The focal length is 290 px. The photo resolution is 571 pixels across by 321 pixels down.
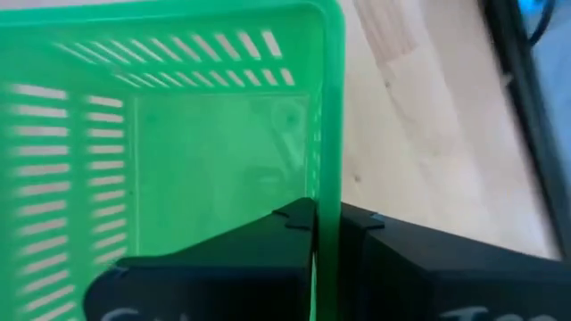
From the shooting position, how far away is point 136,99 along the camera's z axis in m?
0.207

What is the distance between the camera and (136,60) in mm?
152

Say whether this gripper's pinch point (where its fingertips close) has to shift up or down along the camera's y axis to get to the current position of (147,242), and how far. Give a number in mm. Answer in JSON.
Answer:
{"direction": "down", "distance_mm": 41}

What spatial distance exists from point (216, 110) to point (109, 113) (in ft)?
0.238

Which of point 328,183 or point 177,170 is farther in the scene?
point 177,170

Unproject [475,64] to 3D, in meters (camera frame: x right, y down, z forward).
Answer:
(0.150, -0.080, 0.230)

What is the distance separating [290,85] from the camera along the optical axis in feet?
0.598

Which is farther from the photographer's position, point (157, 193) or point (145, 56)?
point (157, 193)

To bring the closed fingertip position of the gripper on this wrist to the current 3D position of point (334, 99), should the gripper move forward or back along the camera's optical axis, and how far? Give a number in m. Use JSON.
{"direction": "back", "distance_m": 0.023}

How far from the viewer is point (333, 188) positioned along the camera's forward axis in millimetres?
86

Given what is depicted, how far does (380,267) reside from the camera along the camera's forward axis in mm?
61

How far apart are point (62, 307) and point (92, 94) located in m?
0.137

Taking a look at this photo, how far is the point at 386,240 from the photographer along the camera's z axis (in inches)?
2.37

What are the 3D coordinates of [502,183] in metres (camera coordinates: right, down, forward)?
(0.185, 0.017, 0.246)

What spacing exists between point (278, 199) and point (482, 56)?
0.651ft

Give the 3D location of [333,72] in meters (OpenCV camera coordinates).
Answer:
(0.014, -0.027, 0.086)

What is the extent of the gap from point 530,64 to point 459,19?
0.234 ft

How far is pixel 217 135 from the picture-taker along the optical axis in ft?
0.677

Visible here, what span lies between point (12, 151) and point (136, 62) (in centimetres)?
8.1

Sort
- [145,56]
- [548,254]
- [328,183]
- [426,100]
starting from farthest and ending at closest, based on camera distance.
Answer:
1. [548,254]
2. [426,100]
3. [145,56]
4. [328,183]

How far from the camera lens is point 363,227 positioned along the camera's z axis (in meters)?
0.070

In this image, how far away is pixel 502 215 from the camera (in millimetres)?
250

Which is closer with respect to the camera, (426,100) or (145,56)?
(145,56)

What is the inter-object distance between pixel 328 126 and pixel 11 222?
0.182 metres

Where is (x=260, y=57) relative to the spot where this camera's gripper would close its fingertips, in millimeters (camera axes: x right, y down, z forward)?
(-24, -72, 34)

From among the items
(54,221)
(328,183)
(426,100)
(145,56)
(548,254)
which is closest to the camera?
(328,183)

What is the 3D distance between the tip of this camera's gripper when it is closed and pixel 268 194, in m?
0.100
